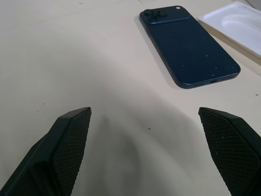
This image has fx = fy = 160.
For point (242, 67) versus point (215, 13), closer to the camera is point (242, 67).
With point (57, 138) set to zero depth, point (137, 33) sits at 15.1 centimeters.
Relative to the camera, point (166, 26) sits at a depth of 20.5 centimeters.
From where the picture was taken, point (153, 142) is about 12.8 centimeters away.
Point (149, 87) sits 16.0 centimeters from the camera.
